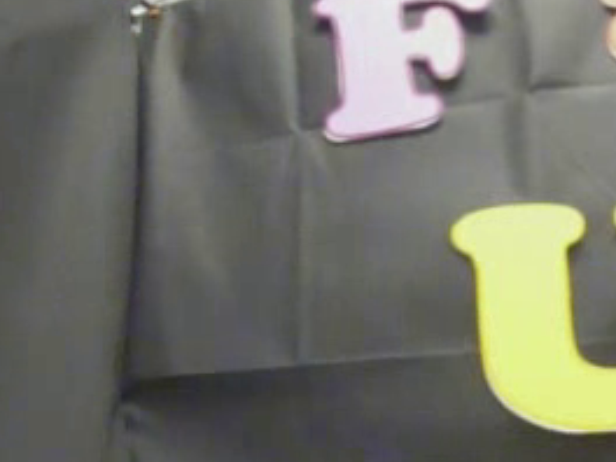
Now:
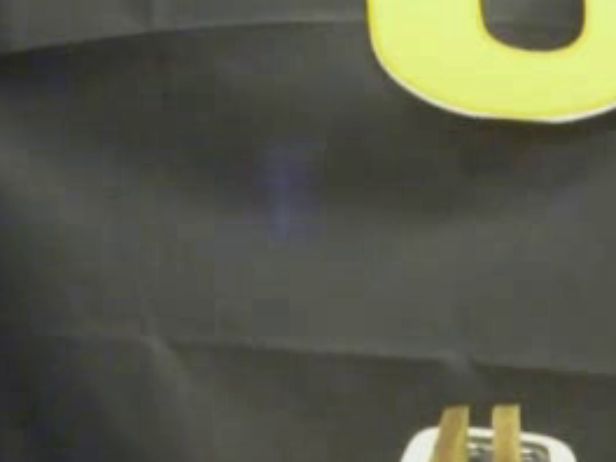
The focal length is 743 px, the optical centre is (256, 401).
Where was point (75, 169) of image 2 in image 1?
out of view
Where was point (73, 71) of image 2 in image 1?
[230, 394]
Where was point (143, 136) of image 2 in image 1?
[297, 455]
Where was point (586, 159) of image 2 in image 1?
out of view
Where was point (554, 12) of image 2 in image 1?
out of view
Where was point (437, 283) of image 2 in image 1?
out of view
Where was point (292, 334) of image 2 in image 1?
out of view
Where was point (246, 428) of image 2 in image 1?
out of view
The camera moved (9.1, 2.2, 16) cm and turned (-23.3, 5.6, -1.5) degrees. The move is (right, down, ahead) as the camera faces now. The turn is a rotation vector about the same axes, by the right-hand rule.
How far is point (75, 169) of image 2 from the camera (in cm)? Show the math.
Match in image 1: out of view, so can't triangulate
Depth ≈ 83.7 cm
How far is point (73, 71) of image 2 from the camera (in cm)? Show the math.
Match in image 1: (230, 394)
Lens distortion: too large to triangulate
Depth ≈ 80.6 cm
